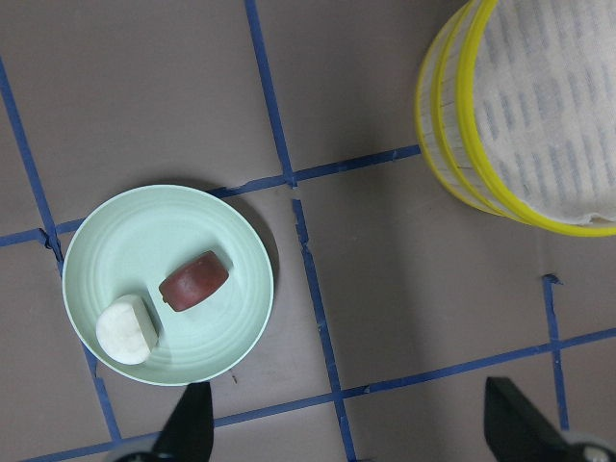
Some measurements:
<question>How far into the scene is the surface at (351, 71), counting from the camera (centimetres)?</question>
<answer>approximately 42.8 centimetres</answer>
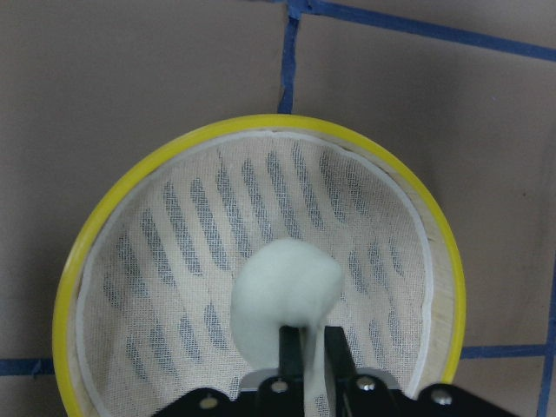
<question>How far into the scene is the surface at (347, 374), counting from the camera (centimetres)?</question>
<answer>approximately 12.7 centimetres</answer>
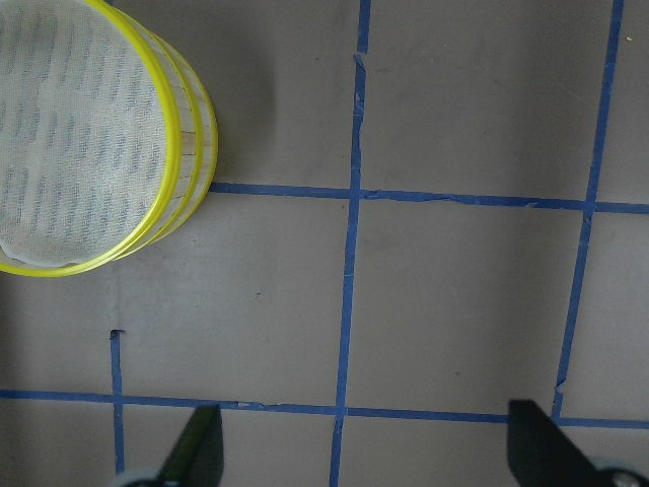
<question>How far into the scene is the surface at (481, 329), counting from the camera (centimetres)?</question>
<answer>approximately 49.7 centimetres</answer>
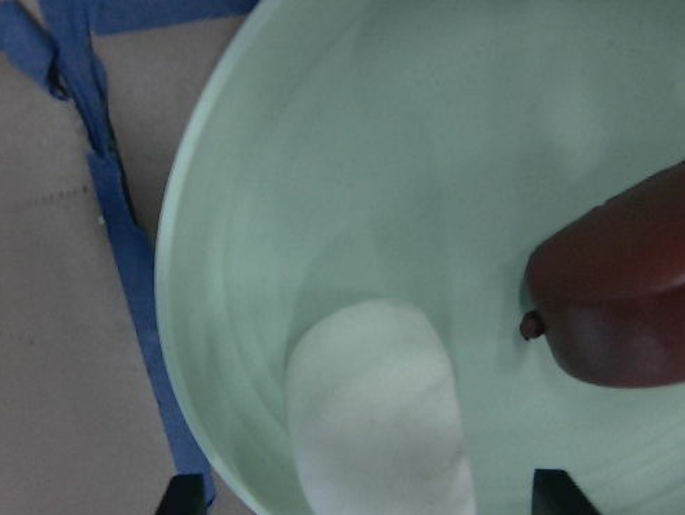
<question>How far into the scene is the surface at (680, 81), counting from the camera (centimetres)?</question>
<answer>approximately 16.2 centimetres</answer>
